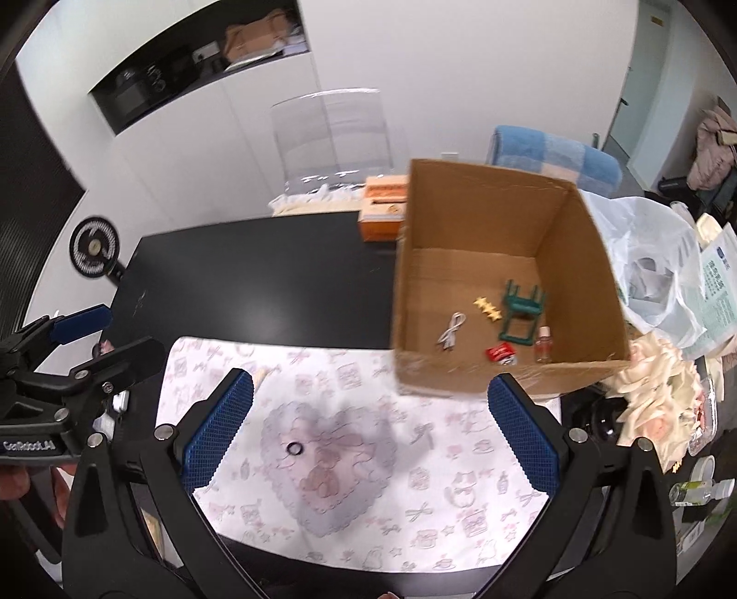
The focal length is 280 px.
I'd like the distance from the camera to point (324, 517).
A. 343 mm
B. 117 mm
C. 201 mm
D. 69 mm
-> A. 343 mm
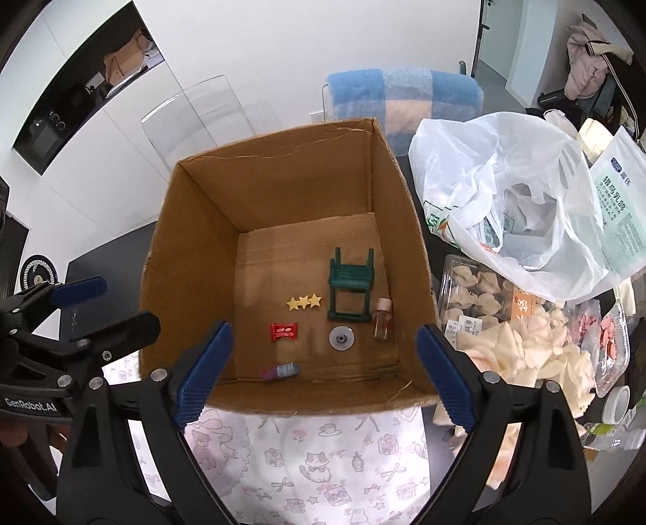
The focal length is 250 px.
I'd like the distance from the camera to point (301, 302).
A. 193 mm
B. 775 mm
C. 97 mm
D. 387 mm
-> D. 387 mm
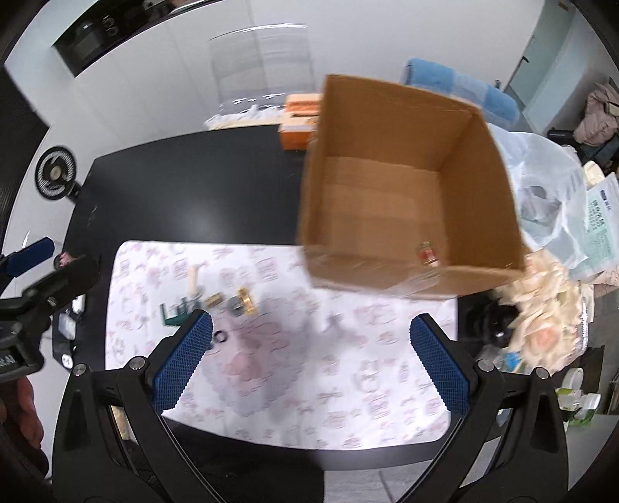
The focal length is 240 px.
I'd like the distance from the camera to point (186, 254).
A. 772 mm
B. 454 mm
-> B. 454 mm
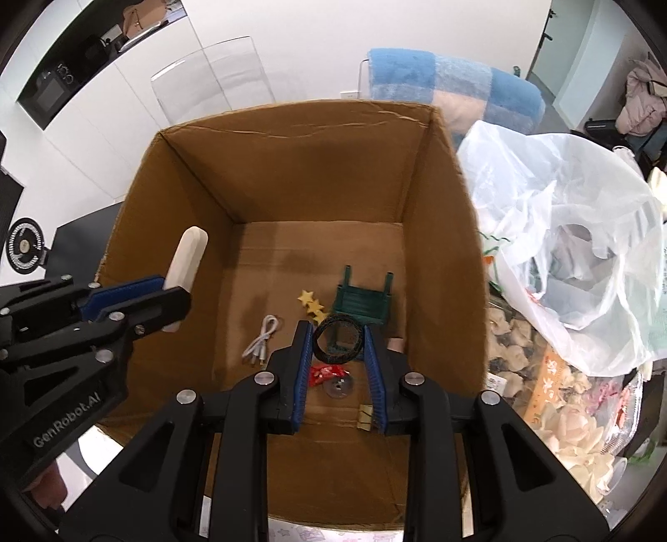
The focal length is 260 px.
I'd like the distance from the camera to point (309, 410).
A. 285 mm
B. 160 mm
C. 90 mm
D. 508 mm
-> A. 285 mm
